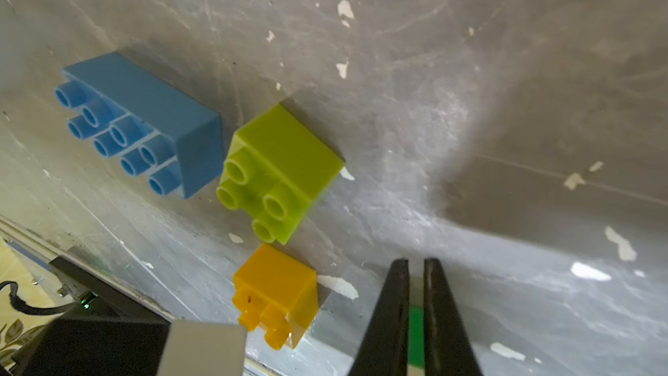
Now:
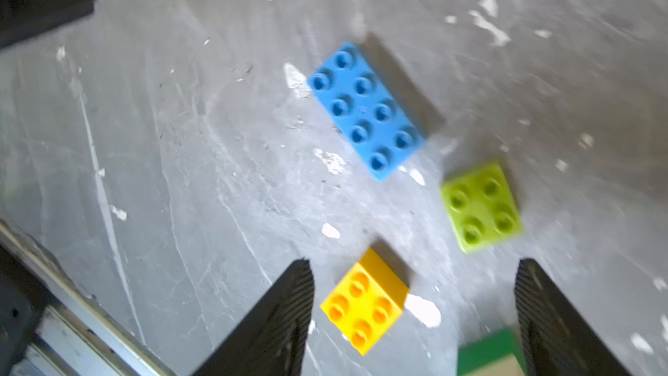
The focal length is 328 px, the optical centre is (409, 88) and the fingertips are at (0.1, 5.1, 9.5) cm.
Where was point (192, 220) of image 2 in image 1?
[173, 257]
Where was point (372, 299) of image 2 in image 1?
[264, 305]
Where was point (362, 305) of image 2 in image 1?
[259, 315]
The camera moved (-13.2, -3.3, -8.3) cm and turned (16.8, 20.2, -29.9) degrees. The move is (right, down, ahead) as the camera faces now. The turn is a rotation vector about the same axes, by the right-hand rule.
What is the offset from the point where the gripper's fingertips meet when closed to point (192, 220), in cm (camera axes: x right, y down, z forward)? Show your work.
Match in image 1: (173, 257)
Lens distortion: small
Without the rotation = (173, 257) rotated by (-16.8, -20.2, 29.9) degrees = (-331, 227)
Shift in x = -331 − 192 = -523 px
Pixels from centre = -331 − 409 = -740 px
Depth = (focal length × move right − pixels from centre × move ahead) ÷ shift = (328 × (-13.2) − (-740) × (-8.3)) ÷ (-523) = (-4329.6 − 6142) ÷ (-523) = -10471.6 ÷ (-523) = 20.0 cm
Right of the camera ≈ -13.3 cm
Down from the camera ≈ 7.6 cm
From the fingertips = (right, down, depth) − fingertips = (-13.3, 7.6, 20.0) − (0.1, 5.1, 9.5) = (-13.4, 2.5, 10.5) cm
Between the fingers? no
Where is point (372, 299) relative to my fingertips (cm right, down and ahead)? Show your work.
Match in image 1: (264, 305)
Lens distortion: small
Without the rotation = (264, 305) rotated by (-16.8, -20.2, 29.9) degrees = (-211, 383)
Shift in x = -211 − 372 = -583 px
Pixels from centre = -211 − 409 = -620 px
Depth = (focal length × move right − pixels from centre × move ahead) ÷ shift = (328 × (-13.2) − (-620) × (-8.3)) ÷ (-583) = (-4329.6 − 5146) ÷ (-583) = -9475.6 ÷ (-583) = 16.3 cm
Right of the camera ≈ -1.8 cm
Down from the camera ≈ 9.8 cm
From the fingertips = (right, down, depth) − fingertips = (-1.8, 9.8, 16.3) − (0.1, 5.1, 9.5) = (-1.9, 4.7, 6.8) cm
Between the fingers? no
